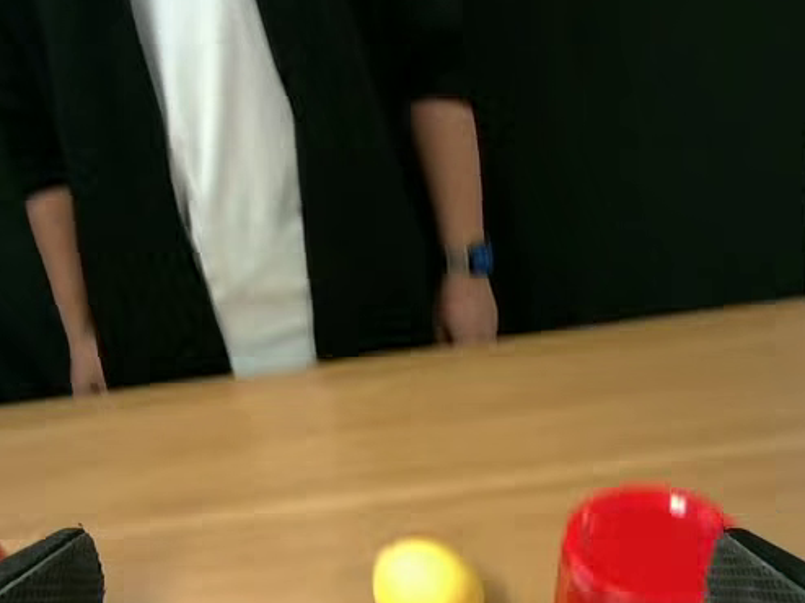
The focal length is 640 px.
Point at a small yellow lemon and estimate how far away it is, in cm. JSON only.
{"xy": [427, 590], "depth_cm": 30.9}
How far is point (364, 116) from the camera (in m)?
0.625
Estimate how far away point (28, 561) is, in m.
0.080
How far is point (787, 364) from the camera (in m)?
0.530
